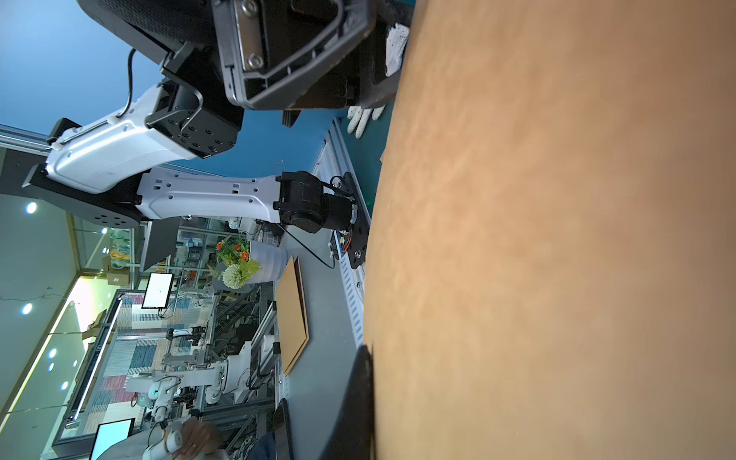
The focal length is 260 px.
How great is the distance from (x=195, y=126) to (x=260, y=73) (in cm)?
16.1

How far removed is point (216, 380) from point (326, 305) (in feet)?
2.102

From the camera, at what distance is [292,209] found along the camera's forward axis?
41.8 cm

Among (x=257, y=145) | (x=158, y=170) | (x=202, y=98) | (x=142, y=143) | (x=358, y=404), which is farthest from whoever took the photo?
(x=257, y=145)

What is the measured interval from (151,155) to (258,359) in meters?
0.811

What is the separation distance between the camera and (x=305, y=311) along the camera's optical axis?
0.637 metres

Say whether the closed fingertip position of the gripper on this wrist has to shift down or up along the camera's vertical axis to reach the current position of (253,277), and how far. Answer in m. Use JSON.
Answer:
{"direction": "down", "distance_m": 0.124}

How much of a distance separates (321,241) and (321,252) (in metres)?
0.025

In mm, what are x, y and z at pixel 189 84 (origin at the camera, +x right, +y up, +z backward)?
(-148, 100, -212)

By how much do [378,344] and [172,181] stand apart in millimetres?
420

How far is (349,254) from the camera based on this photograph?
49.5cm

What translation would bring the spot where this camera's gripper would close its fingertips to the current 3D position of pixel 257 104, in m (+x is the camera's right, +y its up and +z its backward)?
(-0.058, 0.104, -0.038)

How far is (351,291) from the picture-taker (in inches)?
18.79

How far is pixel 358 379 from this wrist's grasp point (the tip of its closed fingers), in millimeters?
21

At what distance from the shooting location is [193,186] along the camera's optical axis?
0.381 metres

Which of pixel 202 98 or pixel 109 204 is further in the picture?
pixel 109 204

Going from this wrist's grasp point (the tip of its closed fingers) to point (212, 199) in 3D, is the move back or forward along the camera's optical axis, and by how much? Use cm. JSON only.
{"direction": "forward", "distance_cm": 29.1}

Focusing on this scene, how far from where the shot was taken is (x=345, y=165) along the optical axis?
23.84 inches

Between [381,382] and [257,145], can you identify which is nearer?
[381,382]

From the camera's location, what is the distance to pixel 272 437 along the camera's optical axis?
62.3cm

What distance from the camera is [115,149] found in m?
0.279

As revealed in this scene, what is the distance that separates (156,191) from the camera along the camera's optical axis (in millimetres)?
363

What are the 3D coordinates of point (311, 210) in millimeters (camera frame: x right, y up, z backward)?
(-97, 8, -437)

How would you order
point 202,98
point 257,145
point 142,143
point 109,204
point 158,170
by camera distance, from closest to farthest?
point 202,98
point 142,143
point 109,204
point 158,170
point 257,145

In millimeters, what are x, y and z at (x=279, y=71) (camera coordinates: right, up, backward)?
(-42, 63, -122)

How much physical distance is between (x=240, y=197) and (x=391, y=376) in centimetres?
38.9
